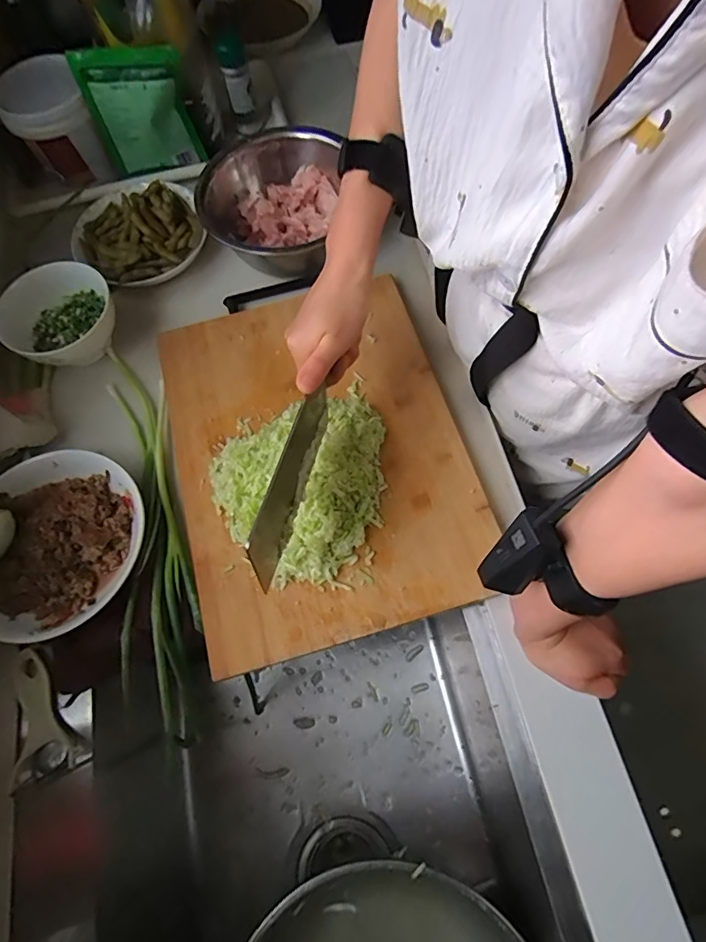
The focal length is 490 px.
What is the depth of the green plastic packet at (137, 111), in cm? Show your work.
Endpoints: (119, 46), (156, 171)
True span: about 17.2 cm
Span in pixels = sqrt((156 - 119)^2 + (171 - 46)^2) = 130 px
Distance = focal length * true span / span in pixels = 490 * 17.2 / 130 = 64.8 cm
